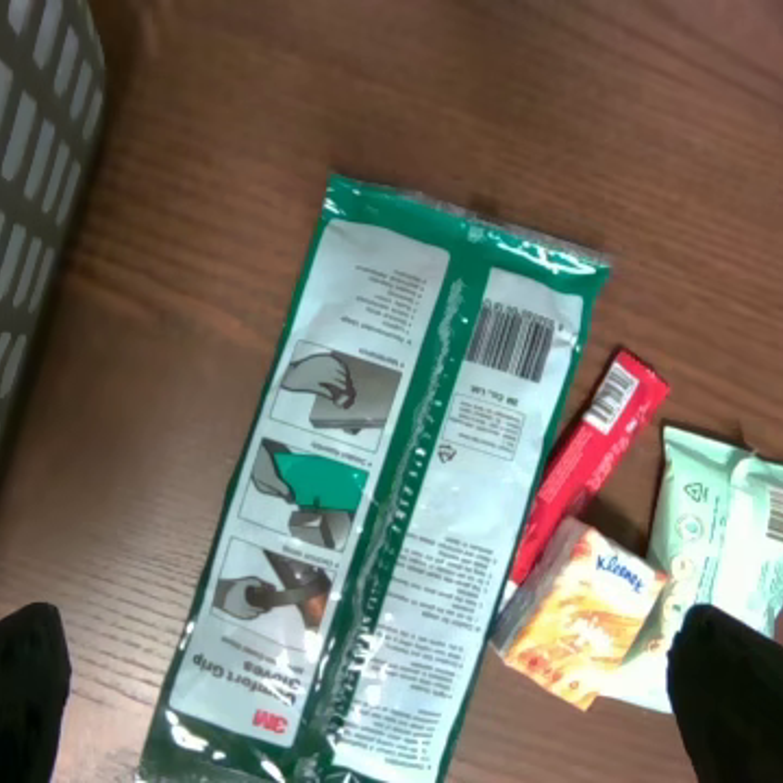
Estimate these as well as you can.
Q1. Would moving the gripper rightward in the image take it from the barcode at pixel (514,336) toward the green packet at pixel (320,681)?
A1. no

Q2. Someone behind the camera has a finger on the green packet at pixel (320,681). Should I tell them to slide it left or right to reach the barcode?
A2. right

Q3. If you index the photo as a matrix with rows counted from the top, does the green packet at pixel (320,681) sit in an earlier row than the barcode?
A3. no

